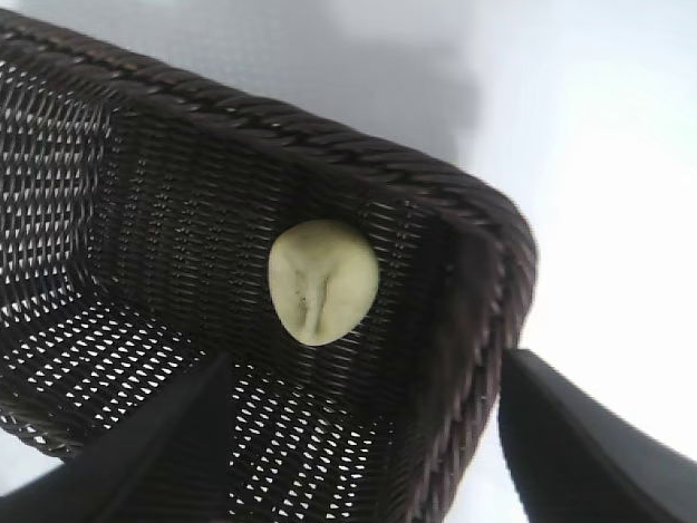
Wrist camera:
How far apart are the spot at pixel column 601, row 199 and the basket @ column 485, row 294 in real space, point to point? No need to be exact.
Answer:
12 centimetres.
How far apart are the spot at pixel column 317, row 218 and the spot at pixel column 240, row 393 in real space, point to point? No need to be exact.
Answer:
11 centimetres.
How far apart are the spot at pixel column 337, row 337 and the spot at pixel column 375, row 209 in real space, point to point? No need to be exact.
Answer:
7 centimetres.
